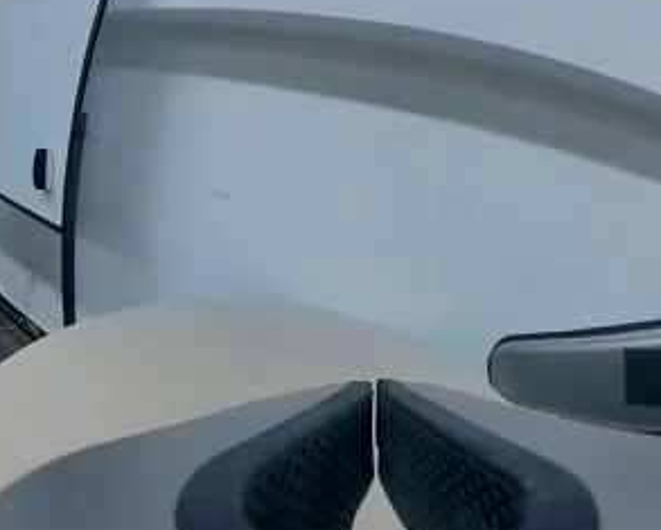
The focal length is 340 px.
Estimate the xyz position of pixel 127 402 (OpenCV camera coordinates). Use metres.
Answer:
(-0.329, 0.227, 0.512)

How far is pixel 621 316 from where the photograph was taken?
738 millimetres

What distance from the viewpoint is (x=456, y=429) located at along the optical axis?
0.083 m

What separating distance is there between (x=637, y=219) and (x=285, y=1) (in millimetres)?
1067

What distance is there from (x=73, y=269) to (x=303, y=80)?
0.869 metres

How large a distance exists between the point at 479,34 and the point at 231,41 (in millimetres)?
741

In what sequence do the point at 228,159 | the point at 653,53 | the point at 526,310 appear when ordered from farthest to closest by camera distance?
the point at 228,159
the point at 526,310
the point at 653,53

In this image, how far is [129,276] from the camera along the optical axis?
124.6 centimetres

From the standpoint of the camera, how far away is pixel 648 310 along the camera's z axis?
2.324 feet

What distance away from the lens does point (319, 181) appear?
3.026 ft

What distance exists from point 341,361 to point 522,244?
0.534 m

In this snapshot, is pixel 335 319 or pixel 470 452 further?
pixel 335 319

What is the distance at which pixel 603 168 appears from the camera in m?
0.677

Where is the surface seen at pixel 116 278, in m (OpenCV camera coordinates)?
(-0.851, 0.070, 1.276)

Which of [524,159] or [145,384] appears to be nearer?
[145,384]

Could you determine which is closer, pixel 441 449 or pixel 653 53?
pixel 441 449

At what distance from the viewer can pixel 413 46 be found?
2.378 feet

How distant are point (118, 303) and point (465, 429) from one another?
1514mm

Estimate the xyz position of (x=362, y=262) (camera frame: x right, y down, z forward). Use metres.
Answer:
(0.086, -0.005, 0.936)

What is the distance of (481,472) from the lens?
7.1 cm

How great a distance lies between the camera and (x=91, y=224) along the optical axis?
1270 mm

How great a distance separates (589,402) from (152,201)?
1.285 meters

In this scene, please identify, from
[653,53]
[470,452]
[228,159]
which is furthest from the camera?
[228,159]
